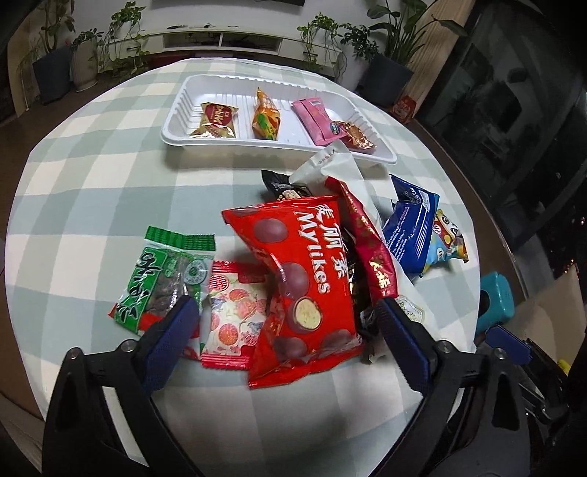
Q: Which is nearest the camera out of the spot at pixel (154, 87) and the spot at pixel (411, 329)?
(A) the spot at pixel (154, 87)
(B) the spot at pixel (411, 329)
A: (B)
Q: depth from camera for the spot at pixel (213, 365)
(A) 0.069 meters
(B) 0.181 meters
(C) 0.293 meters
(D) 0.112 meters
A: (D)
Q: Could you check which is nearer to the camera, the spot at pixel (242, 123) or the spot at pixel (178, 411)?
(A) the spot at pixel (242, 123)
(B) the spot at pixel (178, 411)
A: (B)
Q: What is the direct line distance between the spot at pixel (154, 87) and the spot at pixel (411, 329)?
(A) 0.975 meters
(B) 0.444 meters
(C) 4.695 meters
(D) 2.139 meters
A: (B)
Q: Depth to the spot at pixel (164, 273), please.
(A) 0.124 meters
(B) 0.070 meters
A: (A)
